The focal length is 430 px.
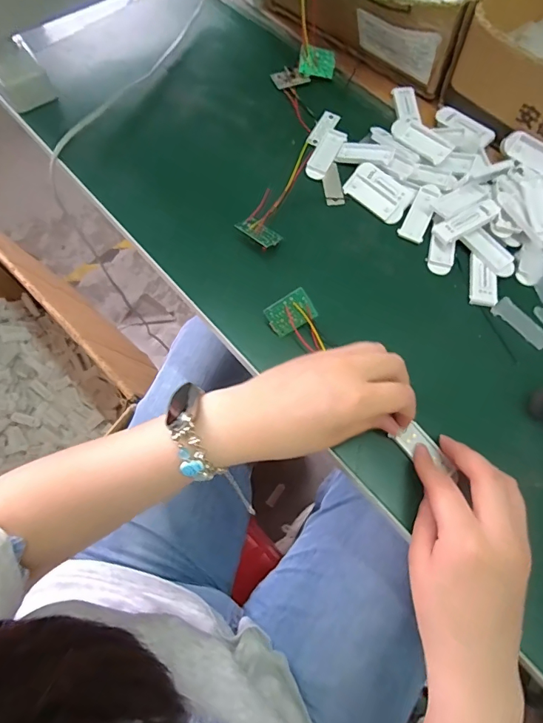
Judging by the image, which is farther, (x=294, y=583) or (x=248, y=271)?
(x=294, y=583)

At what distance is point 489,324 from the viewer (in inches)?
13.59

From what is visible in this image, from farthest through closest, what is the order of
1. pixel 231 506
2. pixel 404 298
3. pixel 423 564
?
pixel 231 506 → pixel 404 298 → pixel 423 564

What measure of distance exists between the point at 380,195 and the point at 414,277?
8.3cm

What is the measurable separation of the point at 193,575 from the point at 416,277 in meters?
0.378

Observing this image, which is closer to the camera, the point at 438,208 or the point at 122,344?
the point at 438,208

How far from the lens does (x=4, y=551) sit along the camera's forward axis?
0.271 m

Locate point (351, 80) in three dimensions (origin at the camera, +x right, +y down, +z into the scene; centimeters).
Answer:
(8.2, -28.9, 43.9)

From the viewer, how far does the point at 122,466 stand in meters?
0.298

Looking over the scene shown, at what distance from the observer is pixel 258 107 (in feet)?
1.421

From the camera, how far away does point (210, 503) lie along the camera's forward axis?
48.9 centimetres

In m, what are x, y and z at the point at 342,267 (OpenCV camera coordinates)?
(0.061, -0.080, 0.365)

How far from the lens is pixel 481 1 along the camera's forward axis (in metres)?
0.339

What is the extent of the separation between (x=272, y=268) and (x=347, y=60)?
26.0cm

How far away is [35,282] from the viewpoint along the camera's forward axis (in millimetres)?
655

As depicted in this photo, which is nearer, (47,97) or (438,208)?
(438,208)

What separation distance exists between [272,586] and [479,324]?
0.338 m

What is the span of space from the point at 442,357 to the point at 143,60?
422 mm

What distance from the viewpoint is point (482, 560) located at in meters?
0.237

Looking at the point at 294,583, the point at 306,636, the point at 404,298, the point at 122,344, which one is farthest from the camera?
the point at 122,344

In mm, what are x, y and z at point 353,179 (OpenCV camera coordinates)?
(75, -166, 389)

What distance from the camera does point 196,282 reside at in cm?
35.9

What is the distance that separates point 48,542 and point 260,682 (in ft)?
0.693
